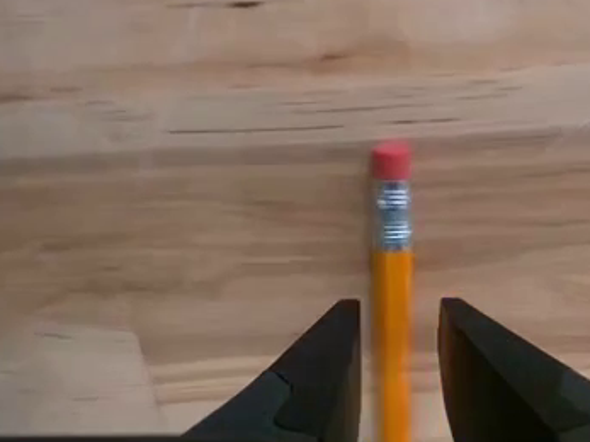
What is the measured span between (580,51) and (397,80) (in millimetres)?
33

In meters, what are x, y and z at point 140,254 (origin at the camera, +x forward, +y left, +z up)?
(0.114, 0.031, -0.007)

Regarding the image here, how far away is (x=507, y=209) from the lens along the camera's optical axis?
10.7cm

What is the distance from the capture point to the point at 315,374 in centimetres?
7.2

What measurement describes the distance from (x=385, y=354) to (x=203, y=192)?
0.052m

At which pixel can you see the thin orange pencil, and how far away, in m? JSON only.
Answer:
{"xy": [391, 288], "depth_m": 0.112}

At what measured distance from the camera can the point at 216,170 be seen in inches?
4.18

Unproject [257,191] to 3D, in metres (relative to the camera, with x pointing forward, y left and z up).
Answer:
(0.108, 0.007, 0.006)

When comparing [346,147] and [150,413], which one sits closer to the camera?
[346,147]

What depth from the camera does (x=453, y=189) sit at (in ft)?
0.347

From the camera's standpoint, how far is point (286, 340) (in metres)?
0.123

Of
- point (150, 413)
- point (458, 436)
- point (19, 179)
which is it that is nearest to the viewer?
point (458, 436)

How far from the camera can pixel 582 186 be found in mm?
104

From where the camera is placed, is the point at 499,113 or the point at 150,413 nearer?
the point at 499,113

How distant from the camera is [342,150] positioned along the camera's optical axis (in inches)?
4.08

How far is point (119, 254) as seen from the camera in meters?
0.115

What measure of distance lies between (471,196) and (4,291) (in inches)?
3.82

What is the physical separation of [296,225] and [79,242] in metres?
0.043
